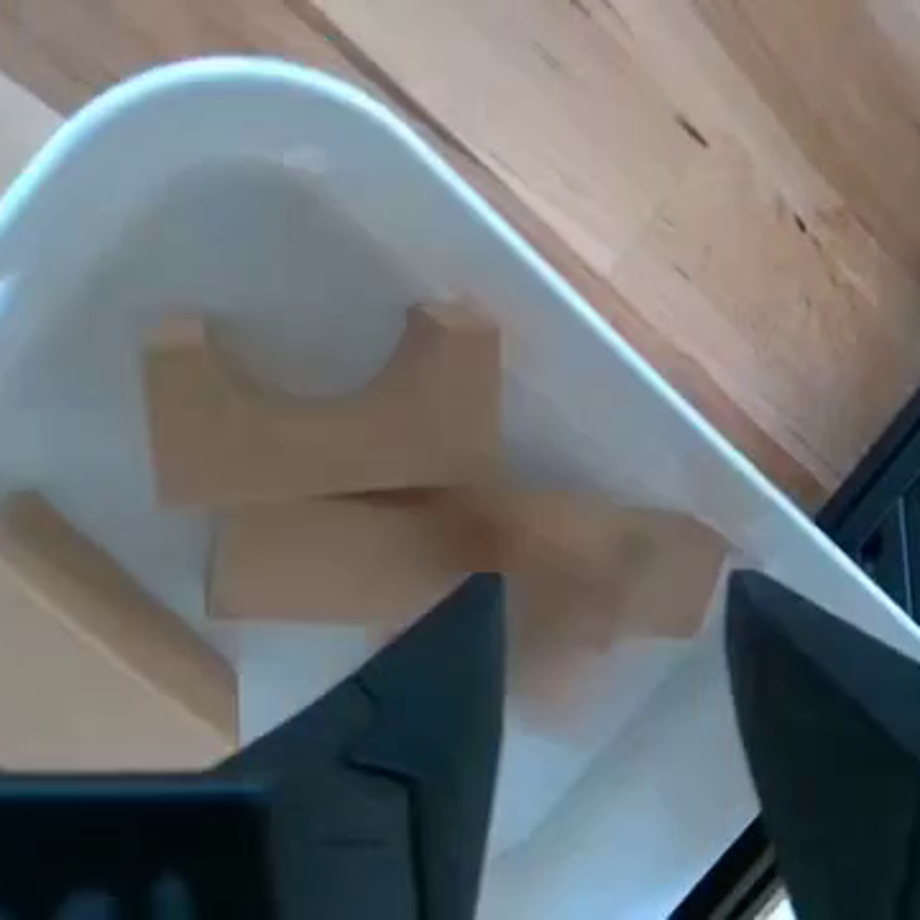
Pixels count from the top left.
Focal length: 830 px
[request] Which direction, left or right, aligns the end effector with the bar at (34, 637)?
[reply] Left.
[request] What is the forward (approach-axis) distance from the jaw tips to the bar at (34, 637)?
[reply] ~1.0 inches.
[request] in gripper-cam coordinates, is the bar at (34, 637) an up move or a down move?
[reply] Down.
